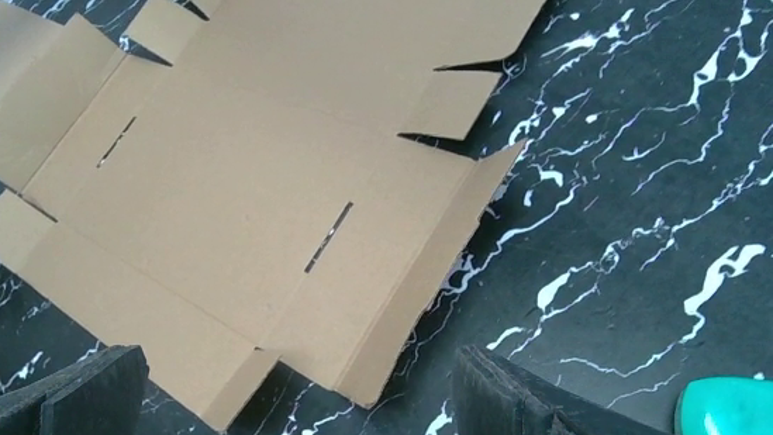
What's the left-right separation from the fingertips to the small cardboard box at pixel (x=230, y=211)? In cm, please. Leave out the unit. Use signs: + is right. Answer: -6.0
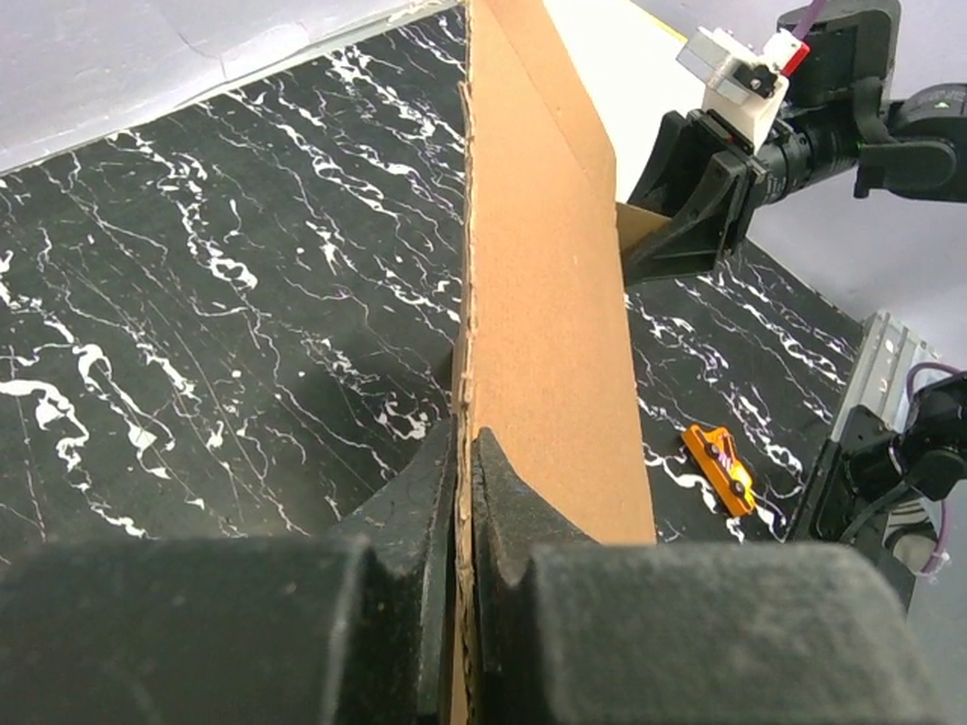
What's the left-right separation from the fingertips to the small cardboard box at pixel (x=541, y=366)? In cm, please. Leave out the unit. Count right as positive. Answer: 2.6
